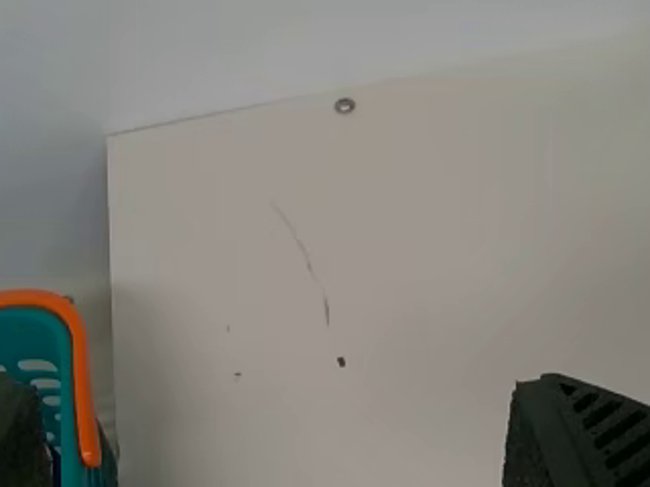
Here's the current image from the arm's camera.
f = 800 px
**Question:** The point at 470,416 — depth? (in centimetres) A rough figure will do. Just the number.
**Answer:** 40

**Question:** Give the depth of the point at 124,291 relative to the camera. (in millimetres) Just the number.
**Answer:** 481

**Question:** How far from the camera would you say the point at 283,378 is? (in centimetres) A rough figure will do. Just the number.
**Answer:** 43

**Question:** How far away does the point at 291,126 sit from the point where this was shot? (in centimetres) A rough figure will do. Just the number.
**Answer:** 55

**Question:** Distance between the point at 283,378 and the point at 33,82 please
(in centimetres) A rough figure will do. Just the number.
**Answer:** 26

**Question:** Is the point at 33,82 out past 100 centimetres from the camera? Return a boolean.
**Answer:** False

